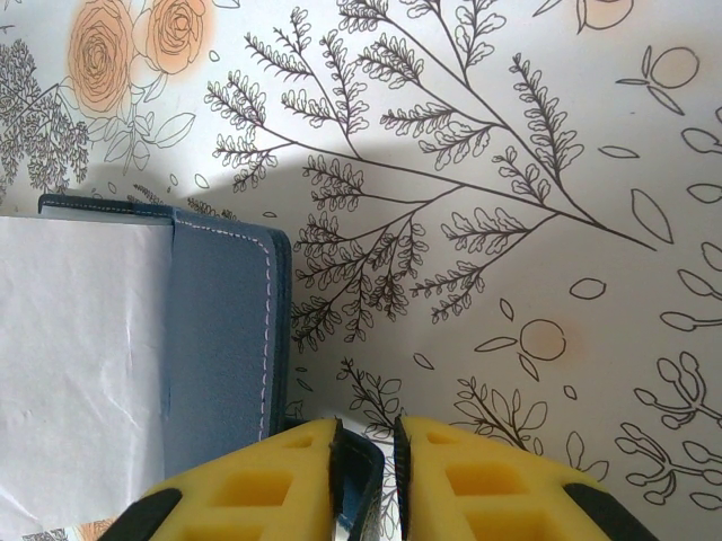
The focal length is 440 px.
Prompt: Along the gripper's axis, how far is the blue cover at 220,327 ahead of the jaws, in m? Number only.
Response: 0.012

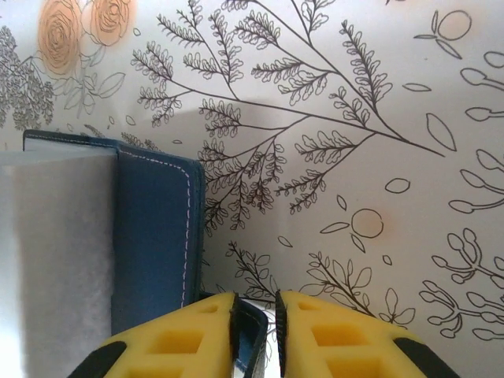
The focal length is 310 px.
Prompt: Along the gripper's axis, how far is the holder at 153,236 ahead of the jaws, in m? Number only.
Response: 0.009

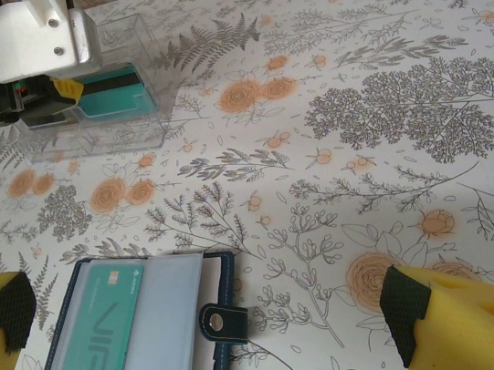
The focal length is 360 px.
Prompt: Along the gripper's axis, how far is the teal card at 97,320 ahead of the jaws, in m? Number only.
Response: 0.128

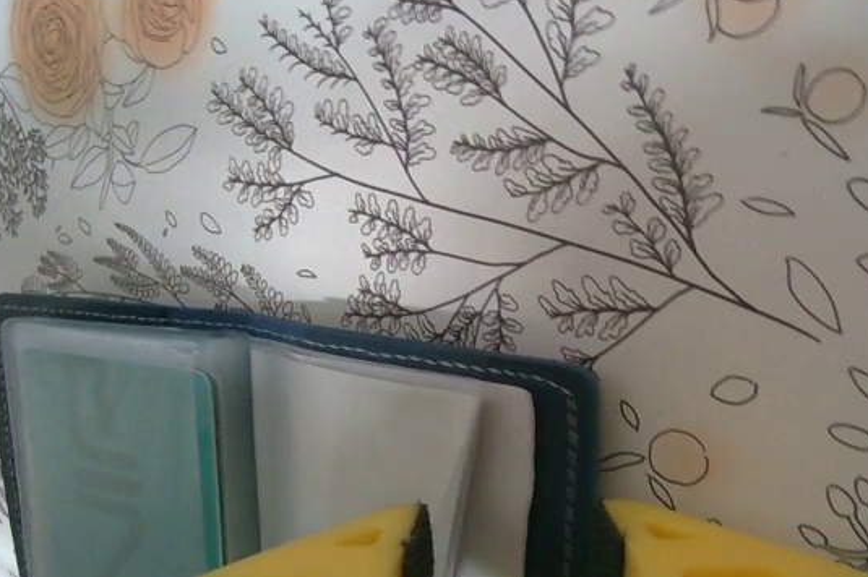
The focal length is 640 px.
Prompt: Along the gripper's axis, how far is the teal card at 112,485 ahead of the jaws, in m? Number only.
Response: 0.036

